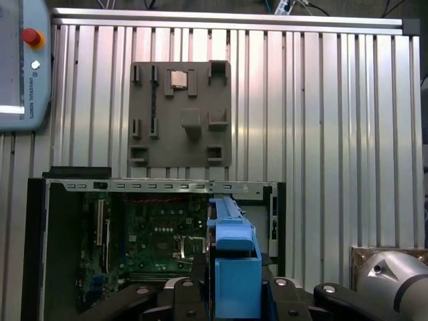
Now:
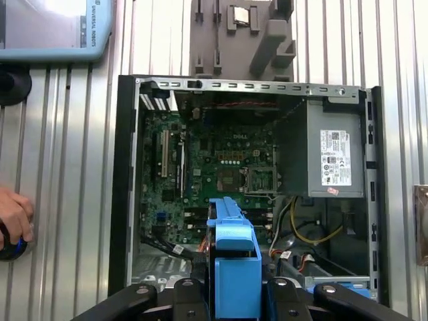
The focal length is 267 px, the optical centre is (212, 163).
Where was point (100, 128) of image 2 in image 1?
hidden
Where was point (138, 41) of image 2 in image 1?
[79, 106]
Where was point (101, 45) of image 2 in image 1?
[39, 116]
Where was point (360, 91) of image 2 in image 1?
[264, 187]
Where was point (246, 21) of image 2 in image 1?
[184, 84]
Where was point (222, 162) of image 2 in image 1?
[155, 229]
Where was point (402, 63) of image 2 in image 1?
[344, 122]
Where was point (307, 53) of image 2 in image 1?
[247, 113]
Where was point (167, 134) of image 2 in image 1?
[102, 204]
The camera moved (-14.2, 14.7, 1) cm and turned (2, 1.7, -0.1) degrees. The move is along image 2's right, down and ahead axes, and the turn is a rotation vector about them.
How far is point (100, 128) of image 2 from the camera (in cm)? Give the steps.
Same point in image 1: hidden, so can't triangulate
Depth by eye ~ 51.1 cm
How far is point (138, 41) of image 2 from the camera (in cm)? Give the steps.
Same point in image 1: (79, 106)
Lens distortion: small
Corrected for the turn = (79, 106) rotated by (-2, -1.7, 0.1) degrees = (70, 115)
Disparity in y = 115 - 41 = 74 px
Pixels from centre = 115 - 163 = -48 px
Depth = (focal length * move down - pixels from centre * move ahead) / disparity = (267 * 14.7 - (-48) * 1) / 74 = (3924.9 - (-48)) / 74 = 3972.9 / 74 = 53.7 cm
